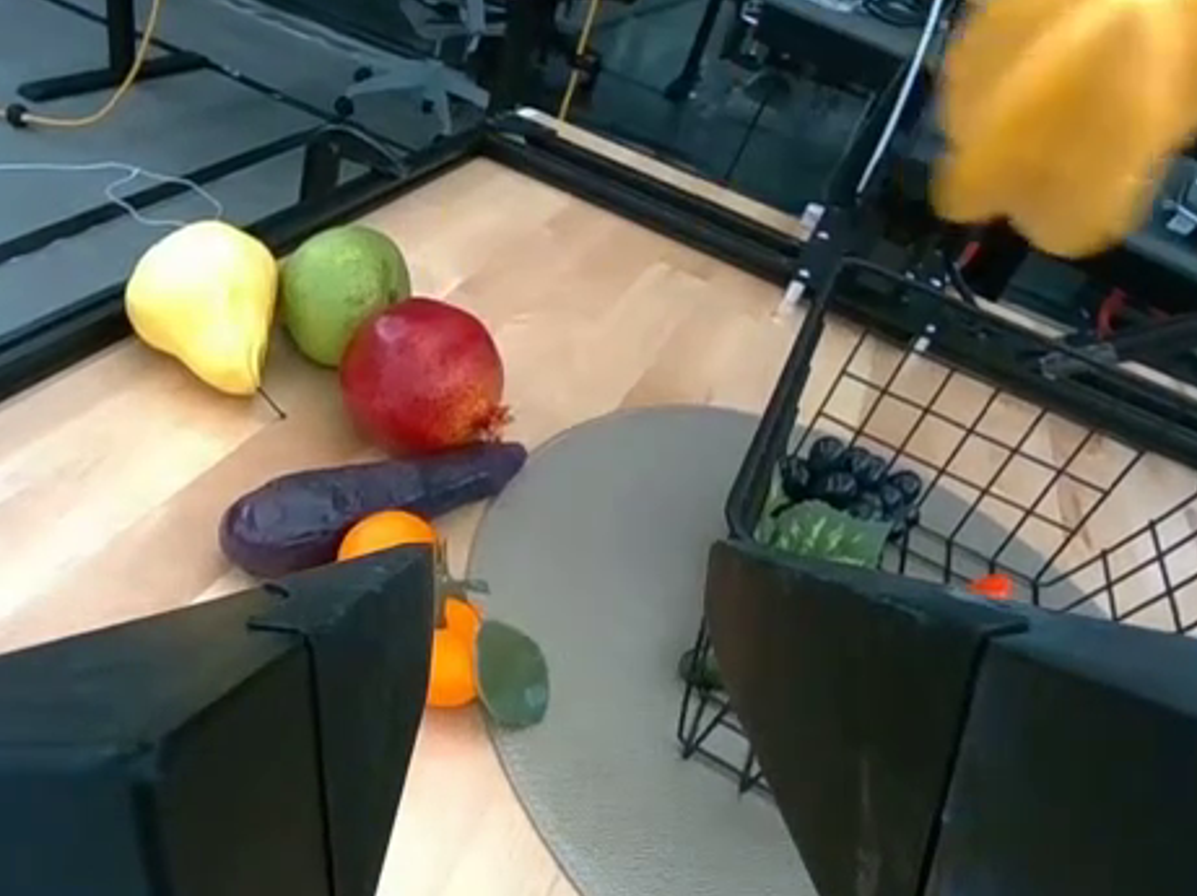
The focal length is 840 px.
**Question:** Tapping the purple eggplant on its left edge sends it which way, away from the centre or toward the centre of the image?
a: away from the centre
b: toward the centre
**Answer:** b

**Question:** After flipping this image so top swaps with bottom, is the purple eggplant on the right or left?
a: right
b: left
**Answer:** b

**Question:** If the photo is trimmed a little at a time from the bottom, which of the yellow fruit @ (203,286) or the purple eggplant gets cut off first?
a: the yellow fruit
b: the purple eggplant
**Answer:** b

